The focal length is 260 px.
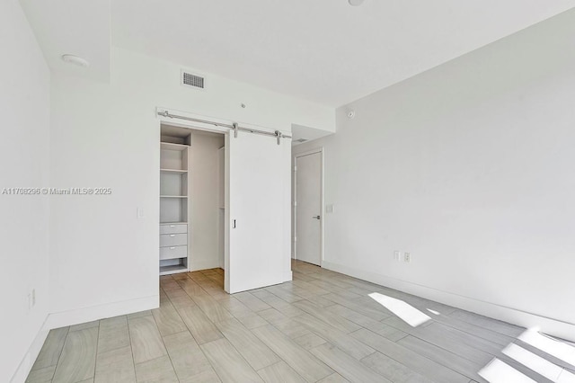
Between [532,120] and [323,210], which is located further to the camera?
[323,210]

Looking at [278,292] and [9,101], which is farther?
[278,292]

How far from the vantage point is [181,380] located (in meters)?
1.80

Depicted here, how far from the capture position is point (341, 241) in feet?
14.9

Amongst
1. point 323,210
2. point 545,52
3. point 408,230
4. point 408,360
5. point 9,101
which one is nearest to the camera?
point 9,101

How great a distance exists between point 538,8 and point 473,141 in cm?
124

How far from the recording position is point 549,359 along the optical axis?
2061 millimetres

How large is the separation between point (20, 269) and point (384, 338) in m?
2.87

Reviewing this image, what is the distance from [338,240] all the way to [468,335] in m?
2.38

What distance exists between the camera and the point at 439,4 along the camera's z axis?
2.25 metres

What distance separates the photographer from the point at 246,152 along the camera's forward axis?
147 inches

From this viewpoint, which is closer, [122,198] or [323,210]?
[122,198]

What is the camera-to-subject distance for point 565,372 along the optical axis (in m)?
1.90

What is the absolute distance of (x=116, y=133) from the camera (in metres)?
2.86

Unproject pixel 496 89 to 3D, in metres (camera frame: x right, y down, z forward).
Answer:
(2.23, -1.09, 2.80)

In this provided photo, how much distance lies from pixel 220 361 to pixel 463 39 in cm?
380

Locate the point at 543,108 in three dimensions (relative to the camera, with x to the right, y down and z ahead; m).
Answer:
(2.43, -0.79, 2.51)

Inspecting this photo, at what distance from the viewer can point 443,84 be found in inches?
128

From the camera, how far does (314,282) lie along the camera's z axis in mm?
4039

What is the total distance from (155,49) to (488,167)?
3.87m

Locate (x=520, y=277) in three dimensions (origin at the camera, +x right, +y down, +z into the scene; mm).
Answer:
(2318, 853, 2615)

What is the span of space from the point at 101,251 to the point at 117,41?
2.21m

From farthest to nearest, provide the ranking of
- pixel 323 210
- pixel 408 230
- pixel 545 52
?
pixel 323 210 → pixel 408 230 → pixel 545 52
